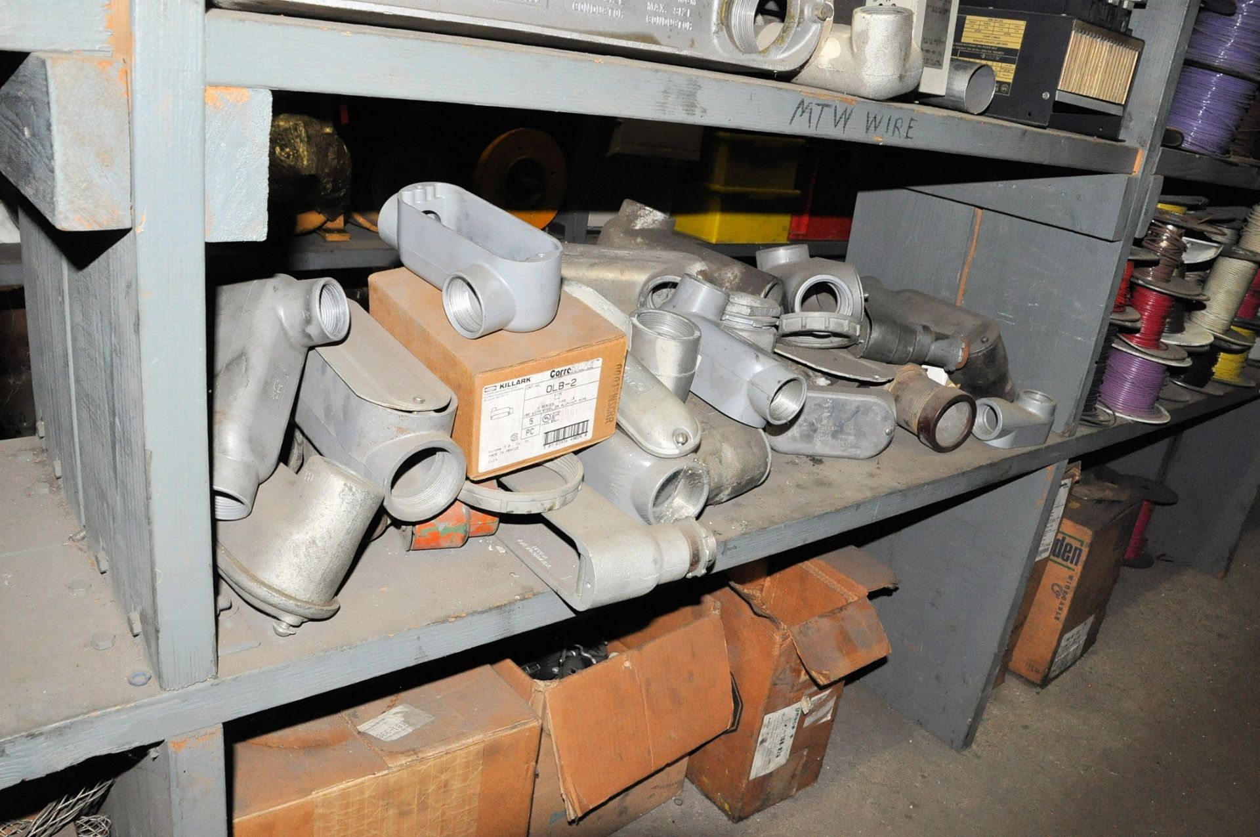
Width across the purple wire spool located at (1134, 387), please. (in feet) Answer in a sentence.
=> My estimate is 0.5 ft.
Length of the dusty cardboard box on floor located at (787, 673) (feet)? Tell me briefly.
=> 1.5 ft.
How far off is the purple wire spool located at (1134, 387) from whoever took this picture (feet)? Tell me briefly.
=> Roughly 6.3 ft from the viewpoint.
